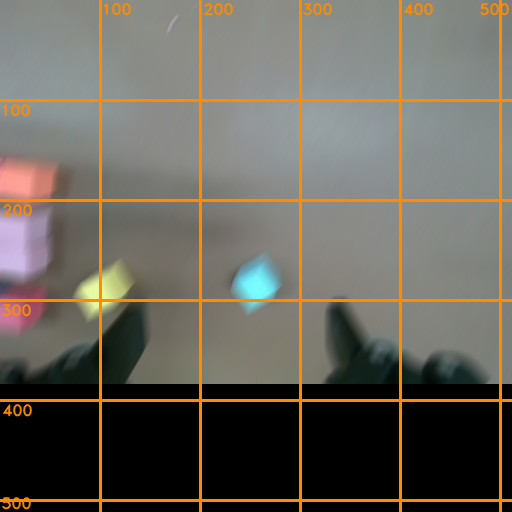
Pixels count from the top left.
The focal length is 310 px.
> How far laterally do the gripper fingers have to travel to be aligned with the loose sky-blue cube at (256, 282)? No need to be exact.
1 cm right
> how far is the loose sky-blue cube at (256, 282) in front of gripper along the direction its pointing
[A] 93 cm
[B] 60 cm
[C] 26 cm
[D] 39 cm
[D] 39 cm
